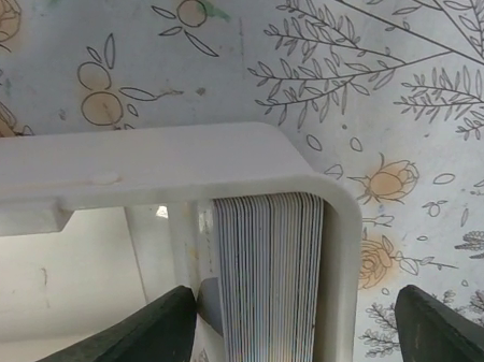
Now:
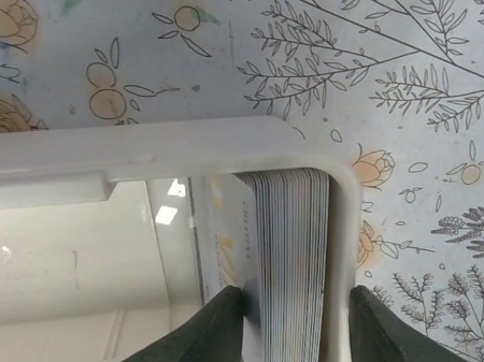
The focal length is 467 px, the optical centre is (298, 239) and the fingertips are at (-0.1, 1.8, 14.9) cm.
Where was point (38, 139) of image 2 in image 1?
[6, 149]
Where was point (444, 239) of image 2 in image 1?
[469, 254]
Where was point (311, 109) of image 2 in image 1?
[329, 115]
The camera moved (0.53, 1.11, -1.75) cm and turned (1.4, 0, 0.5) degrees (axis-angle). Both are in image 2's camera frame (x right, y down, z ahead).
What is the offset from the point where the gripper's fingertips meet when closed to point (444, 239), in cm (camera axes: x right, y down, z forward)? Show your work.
In image 1: (469, 254)
Lens distortion: small
Without the rotation = (469, 254) rotated by (-1.4, 0, -0.5) degrees = (469, 264)
Parallax in x = 469 − 444 = 25 px
Pixels from centre = 469 − 298 = 171 px
Depth = (focal length × move right − pixels from centre × move ahead) / parallax = (467 × 0.53 − 171 × (-1.75)) / 25 = (247.51 − (-299.25)) / 25 = 546.76 / 25 = 21.9 cm
Right of the camera = (x − centre x) × depth / focal length = (444 − 298) × 21.9 / 467 = 6.8 cm
Down from the camera = (y − centre y) × depth / focal length = (239 − 239) × 21.9 / 467 = 0.0 cm
From the fingertips = (right, down, depth) − fingertips = (6.8, 0.0, 21.9) − (-0.1, 1.8, 14.9) = (6.9, -1.8, 7.0) cm
Between the fingers? no
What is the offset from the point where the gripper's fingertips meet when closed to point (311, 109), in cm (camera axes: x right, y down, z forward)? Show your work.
In image 1: (329, 115)
Lens distortion: small
Without the rotation = (329, 115) rotated by (-1.4, 0, -0.5) degrees = (328, 127)
Parallax in y = 127 − 109 = 18 px
Pixels from centre = 127 − 239 = -112 px
Depth = (focal length × move down − pixels from centre × move ahead) / parallax = (467 × 1.11 − (-112) × (-1.75)) / 18 = (518.37 − 196) / 18 = 322.37 / 18 = 17.9 cm
Right of the camera = (x − centre x) × depth / focal length = (311 − 298) × 17.9 / 467 = 0.5 cm
Down from the camera = (y − centre y) × depth / focal length = (109 − 239) × 17.9 / 467 = -5.0 cm
From the fingertips = (right, down, depth) − fingertips = (0.5, -5.0, 17.9) − (-0.1, 1.8, 14.9) = (0.6, -6.8, 3.0) cm
Between the fingers? no
